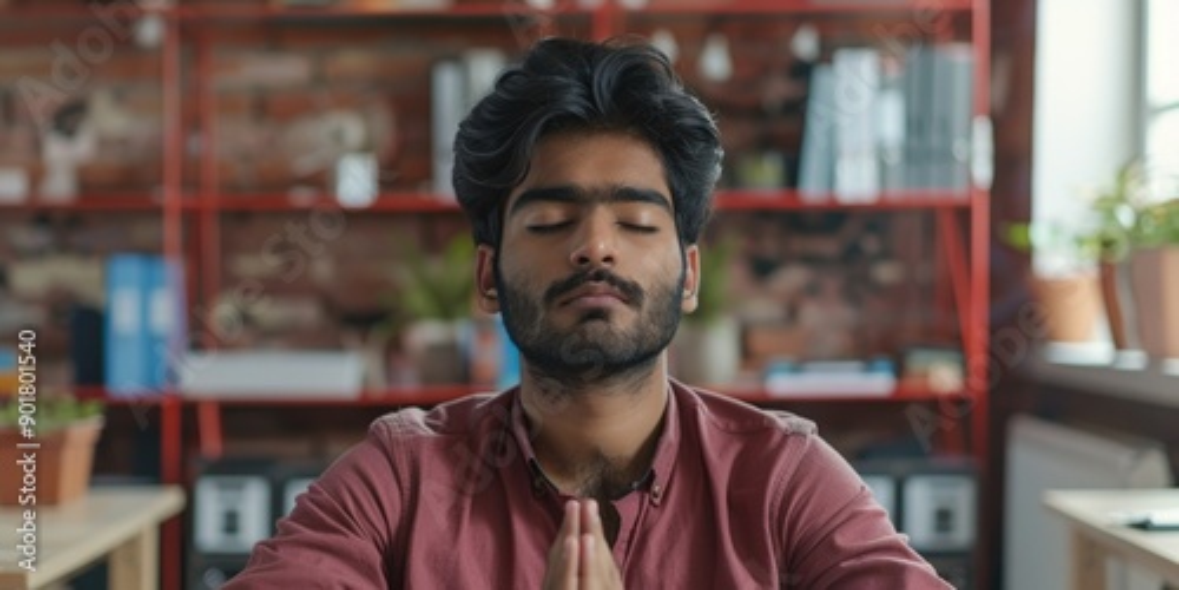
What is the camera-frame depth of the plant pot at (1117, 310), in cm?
294.9
